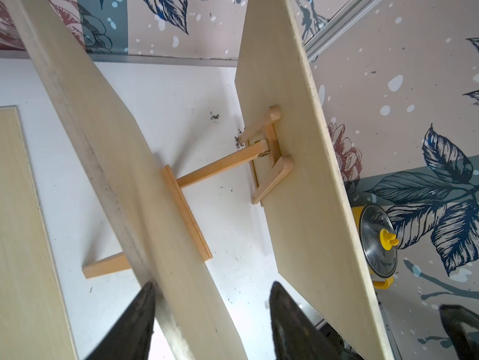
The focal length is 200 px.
end effector to the board located at (319, 257) axial ... 12 centimetres
lens-to-wooden easel located at (265, 147) distance ... 31 centimetres
sideways alignment to the wooden easel located at (265, 147) ... right by 8 centimetres
